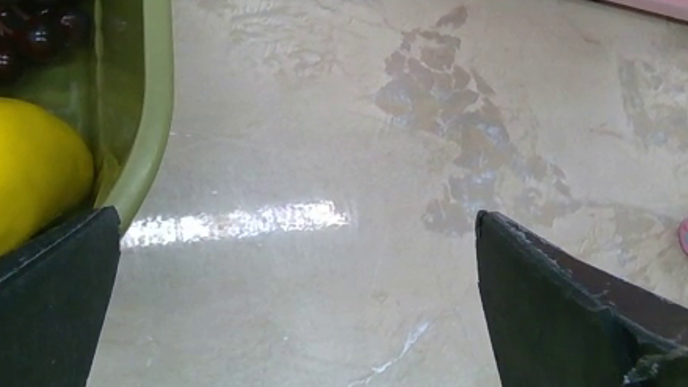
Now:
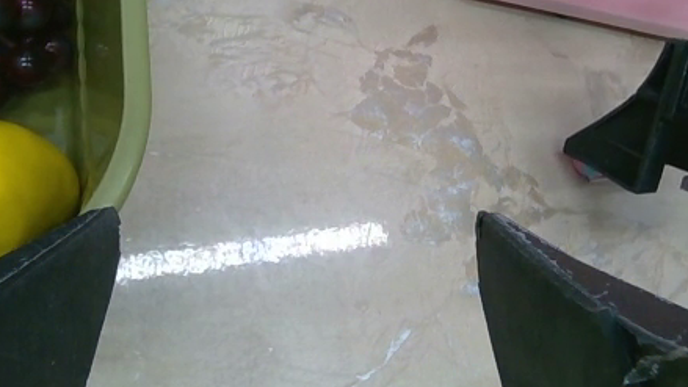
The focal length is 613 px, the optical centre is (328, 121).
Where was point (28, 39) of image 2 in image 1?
[44, 12]
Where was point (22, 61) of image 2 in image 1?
[37, 36]
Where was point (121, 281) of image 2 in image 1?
[135, 266]
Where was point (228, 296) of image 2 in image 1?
[243, 283]
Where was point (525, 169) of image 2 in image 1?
[552, 160]
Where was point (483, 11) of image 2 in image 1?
out of view
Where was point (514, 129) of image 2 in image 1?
[543, 117]
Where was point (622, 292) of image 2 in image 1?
on the gripper
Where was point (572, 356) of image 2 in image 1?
on the gripper
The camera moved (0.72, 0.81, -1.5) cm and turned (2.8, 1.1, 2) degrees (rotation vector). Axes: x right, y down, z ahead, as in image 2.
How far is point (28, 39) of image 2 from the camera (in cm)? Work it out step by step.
Match in image 1: (44, 12)
Lens distortion: small
Corrected for the turn = (44, 12) rotated by (-2.8, -1.1, -2) degrees = (29, 52)
Shift in y = 52 - 39 = 13 px
Pixels from centre = 52 - 121 = -69 px
Depth = (focal length × move down - pixels from centre × move ahead) / shift = (613 × 0.81 - (-69) × (-1.5)) / 13 = (496.53 - 103.5) / 13 = 393.03 / 13 = 30.2 cm
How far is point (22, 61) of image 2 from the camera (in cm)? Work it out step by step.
Match in image 1: (37, 36)
Lens distortion: small
Corrected for the turn = (37, 36) rotated by (-2.8, -1.1, -2) degrees = (22, 76)
Shift in y = 76 - 61 = 15 px
Pixels from centre = 76 - 121 = -45 px
Depth = (focal length × move down - pixels from centre × move ahead) / shift = (613 × 0.81 - (-45) × (-1.5)) / 15 = (496.53 - 67.5) / 15 = 429.03 / 15 = 28.6 cm
